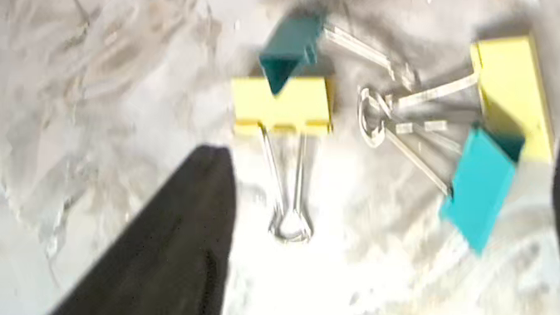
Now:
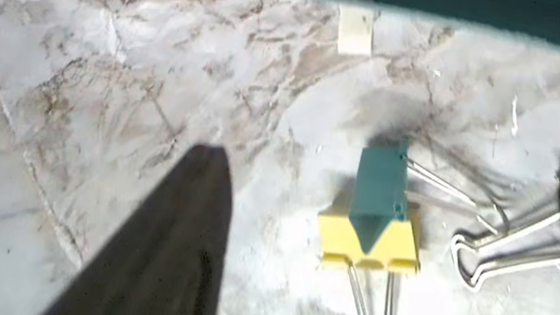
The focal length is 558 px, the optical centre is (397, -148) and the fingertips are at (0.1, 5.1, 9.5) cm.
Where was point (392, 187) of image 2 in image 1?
[303, 38]
